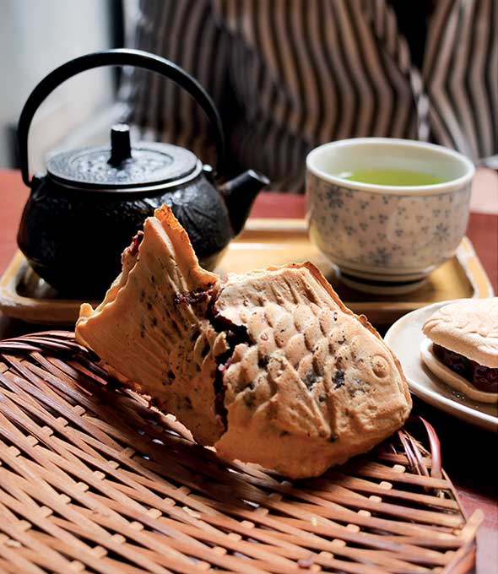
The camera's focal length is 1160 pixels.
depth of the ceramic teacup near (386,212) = 73.3 cm.
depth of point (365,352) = 57.1 cm.
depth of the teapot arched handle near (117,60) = 69.2 cm.
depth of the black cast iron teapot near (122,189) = 69.3 cm.
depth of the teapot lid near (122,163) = 71.6 cm.
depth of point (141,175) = 70.5 cm.
